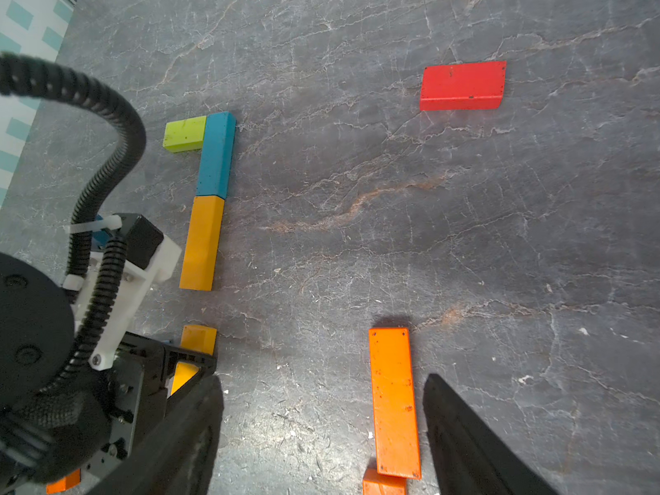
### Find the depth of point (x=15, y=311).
0.094 meters.

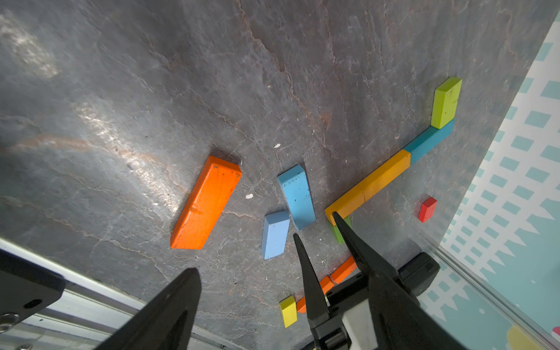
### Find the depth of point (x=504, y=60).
0.307 meters.

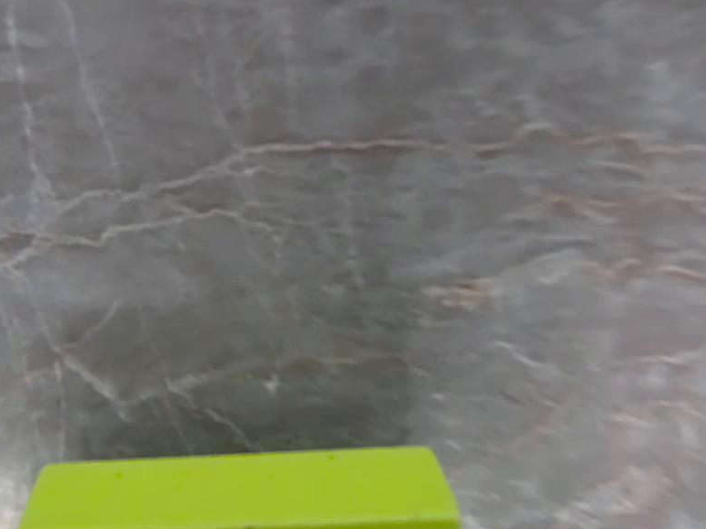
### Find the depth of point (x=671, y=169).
0.108 meters.

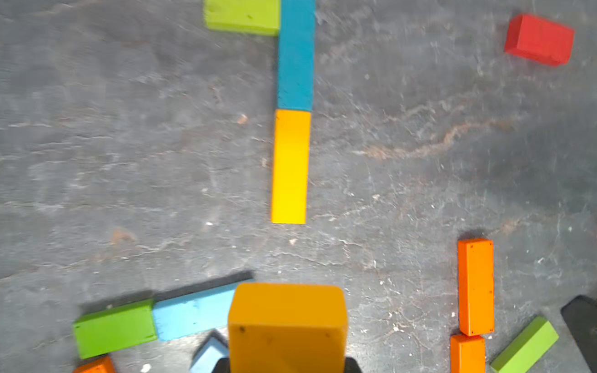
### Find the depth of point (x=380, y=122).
0.293 meters.

